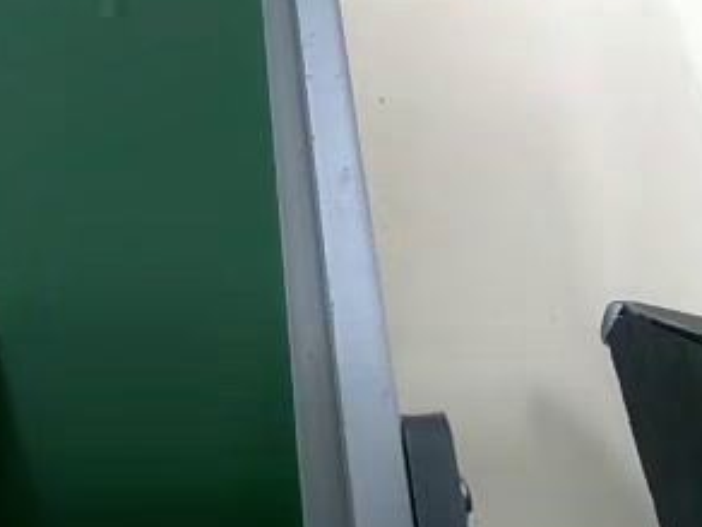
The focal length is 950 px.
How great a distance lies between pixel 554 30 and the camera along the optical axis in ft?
0.73

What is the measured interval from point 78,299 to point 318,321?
0.03 m

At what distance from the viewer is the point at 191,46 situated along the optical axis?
11.5 centimetres

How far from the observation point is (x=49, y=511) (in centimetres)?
8.6

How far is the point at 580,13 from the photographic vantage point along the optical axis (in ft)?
0.74

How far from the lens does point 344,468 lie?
9.3cm

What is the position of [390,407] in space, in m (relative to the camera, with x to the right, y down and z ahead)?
(0.004, 0.014, 0.096)

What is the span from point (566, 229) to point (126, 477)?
0.12 m

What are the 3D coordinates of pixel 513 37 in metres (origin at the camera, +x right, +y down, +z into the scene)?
(0.036, -0.051, 0.222)

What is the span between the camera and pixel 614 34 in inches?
8.73

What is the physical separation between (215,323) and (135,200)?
0.02m

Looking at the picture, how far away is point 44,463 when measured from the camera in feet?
0.29

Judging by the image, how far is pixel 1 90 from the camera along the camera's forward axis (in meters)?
0.11

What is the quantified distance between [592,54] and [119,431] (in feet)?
0.53

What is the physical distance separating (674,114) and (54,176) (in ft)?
0.47

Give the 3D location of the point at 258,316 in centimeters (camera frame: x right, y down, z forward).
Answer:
(-1.0, 0.6, 9.9)

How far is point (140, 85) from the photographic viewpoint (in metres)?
0.11
